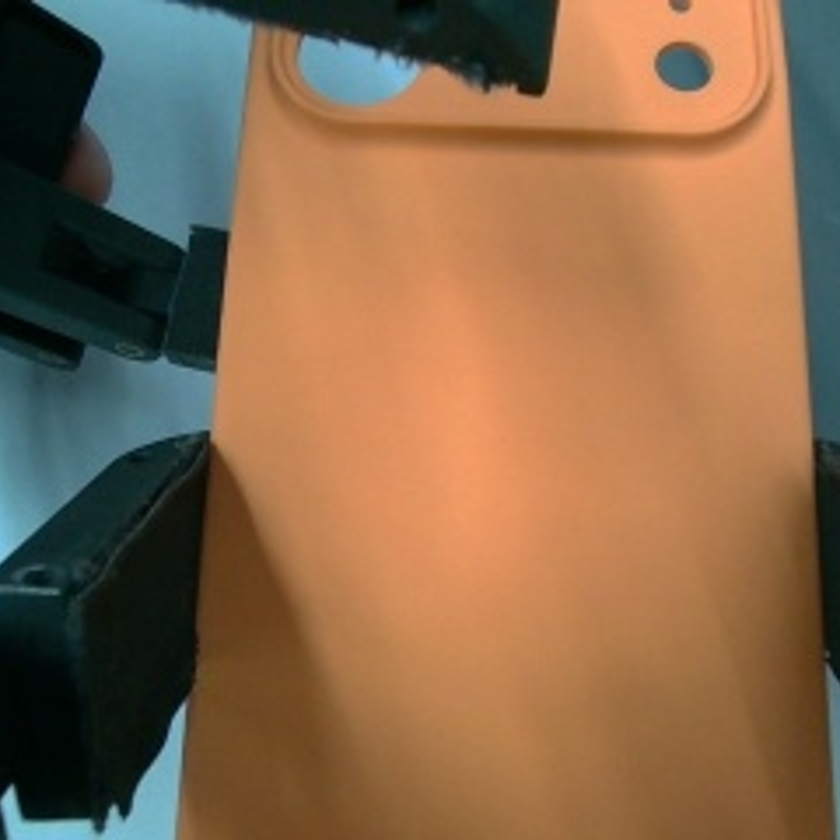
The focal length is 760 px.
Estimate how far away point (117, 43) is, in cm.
19.4
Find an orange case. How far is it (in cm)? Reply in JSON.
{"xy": [509, 621], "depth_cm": 8.5}
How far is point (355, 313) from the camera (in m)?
0.090
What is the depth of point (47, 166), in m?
0.124
